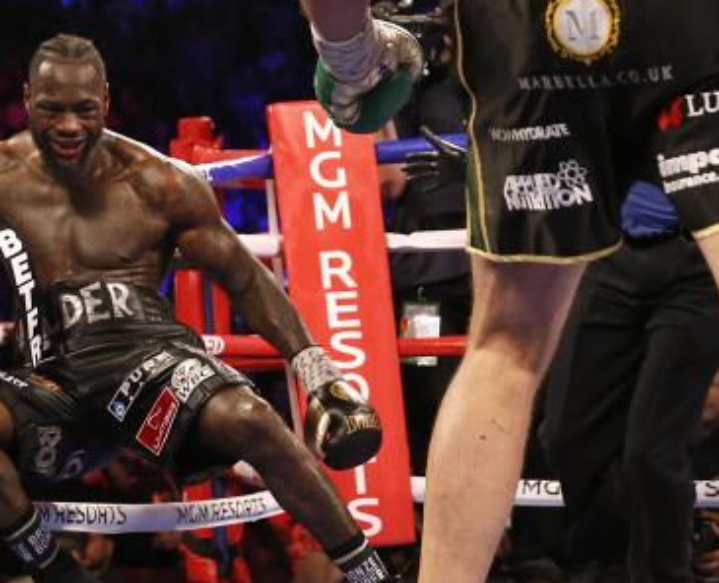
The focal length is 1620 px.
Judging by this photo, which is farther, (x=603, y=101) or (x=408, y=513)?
(x=408, y=513)

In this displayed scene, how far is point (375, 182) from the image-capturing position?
2.90 meters

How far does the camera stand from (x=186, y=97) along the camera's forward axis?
7.75m

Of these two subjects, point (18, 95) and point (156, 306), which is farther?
point (18, 95)

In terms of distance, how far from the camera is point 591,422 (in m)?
2.59

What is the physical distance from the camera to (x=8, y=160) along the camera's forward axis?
236cm

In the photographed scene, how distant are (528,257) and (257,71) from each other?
6377mm

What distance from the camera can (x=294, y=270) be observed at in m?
2.87

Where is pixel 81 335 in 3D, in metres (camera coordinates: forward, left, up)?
(2.21, 0.38, -0.06)

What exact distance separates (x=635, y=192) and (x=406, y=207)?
917 millimetres

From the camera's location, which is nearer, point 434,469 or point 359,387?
point 434,469

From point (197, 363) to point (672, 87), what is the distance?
110cm

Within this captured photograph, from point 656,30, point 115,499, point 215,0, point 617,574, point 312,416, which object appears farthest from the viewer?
point 215,0

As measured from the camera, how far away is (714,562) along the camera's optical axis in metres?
2.72

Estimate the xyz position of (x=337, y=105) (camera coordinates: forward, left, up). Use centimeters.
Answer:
(139, 2, 16)

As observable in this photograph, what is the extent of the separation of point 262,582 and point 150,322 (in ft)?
4.61

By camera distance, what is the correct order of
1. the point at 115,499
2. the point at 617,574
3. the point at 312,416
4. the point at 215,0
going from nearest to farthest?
1. the point at 312,416
2. the point at 617,574
3. the point at 115,499
4. the point at 215,0

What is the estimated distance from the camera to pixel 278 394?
5939 millimetres

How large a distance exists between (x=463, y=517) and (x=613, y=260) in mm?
1197

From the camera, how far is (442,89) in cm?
349

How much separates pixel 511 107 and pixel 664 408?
3.79 ft

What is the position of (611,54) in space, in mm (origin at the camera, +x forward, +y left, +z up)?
(1199, -184, 173)

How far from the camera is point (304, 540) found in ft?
11.6
